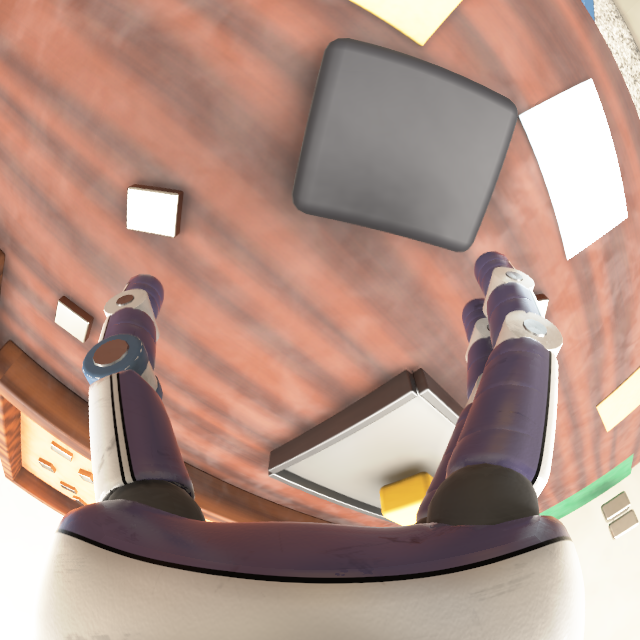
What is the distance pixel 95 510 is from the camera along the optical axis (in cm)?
3.2

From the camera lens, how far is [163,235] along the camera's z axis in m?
0.181

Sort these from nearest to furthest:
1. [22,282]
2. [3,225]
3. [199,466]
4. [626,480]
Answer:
[3,225]
[22,282]
[199,466]
[626,480]

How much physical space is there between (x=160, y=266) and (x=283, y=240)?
0.091 meters

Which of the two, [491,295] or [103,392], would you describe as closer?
[103,392]

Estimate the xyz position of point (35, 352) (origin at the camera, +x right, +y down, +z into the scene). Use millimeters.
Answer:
(-320, 37, 256)

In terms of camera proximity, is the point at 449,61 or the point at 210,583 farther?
the point at 449,61

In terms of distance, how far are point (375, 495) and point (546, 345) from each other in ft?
1.221

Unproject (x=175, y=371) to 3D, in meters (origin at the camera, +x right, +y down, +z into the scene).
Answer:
(-0.129, 0.046, 0.261)

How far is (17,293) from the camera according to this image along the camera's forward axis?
21.3cm

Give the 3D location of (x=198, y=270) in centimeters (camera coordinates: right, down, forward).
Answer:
(-8.4, -3.4, 20.7)

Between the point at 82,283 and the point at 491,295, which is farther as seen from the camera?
the point at 82,283

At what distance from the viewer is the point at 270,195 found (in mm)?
179

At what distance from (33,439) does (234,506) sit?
0.388 m

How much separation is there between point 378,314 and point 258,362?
103 millimetres

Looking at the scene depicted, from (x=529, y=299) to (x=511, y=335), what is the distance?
24 mm

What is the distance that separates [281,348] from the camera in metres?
0.245

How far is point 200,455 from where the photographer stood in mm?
341

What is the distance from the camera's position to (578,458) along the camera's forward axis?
39.3 cm

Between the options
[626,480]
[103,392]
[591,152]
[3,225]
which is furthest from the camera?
[626,480]

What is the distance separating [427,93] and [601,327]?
0.931ft

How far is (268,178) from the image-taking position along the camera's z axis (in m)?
0.173

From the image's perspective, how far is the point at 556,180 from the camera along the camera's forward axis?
161 millimetres
